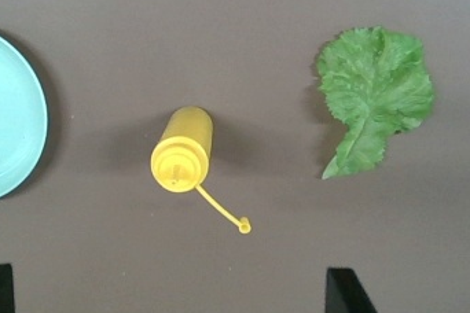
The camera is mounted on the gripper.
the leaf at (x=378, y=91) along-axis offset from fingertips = 38.8 centimetres
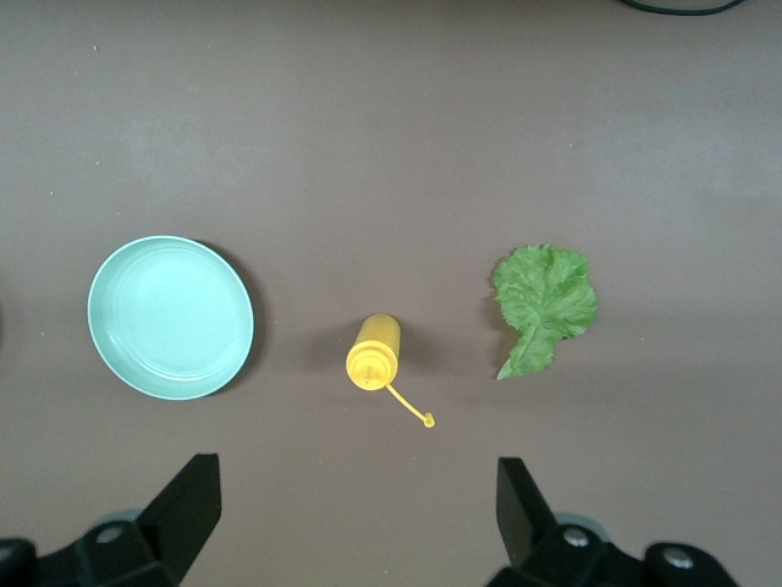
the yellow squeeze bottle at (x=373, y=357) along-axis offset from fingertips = 26.0 centimetres
